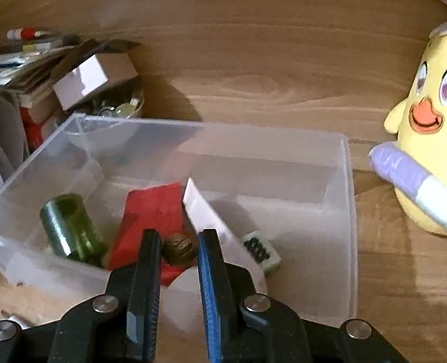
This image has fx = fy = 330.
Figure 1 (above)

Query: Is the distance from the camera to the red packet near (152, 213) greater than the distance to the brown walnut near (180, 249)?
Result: Yes.
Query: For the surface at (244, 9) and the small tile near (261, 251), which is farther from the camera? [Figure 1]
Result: The surface at (244, 9).
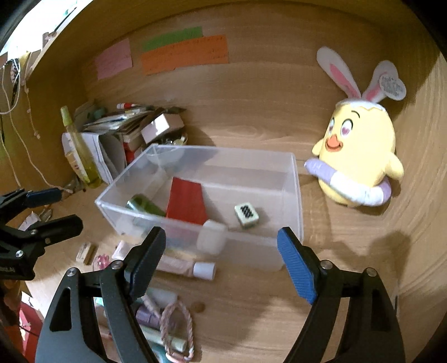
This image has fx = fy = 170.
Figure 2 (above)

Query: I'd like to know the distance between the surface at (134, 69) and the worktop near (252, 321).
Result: 530 mm.
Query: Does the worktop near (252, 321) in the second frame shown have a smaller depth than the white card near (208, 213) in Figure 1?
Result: Yes.
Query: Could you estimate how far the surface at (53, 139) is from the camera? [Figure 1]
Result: 271 mm.
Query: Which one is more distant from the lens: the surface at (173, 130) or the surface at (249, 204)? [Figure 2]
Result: The surface at (173, 130).
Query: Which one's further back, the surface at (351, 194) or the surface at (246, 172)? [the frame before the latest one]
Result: The surface at (246, 172).
